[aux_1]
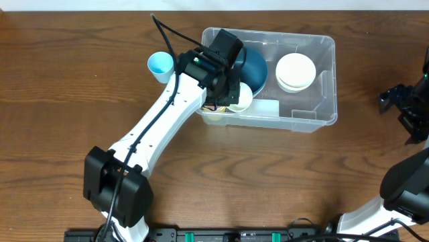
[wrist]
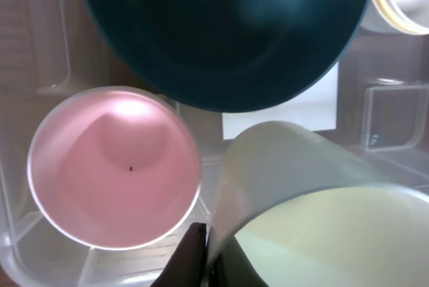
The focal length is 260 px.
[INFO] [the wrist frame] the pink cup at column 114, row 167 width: 3.0 inches
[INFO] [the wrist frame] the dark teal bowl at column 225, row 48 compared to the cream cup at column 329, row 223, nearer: the cream cup
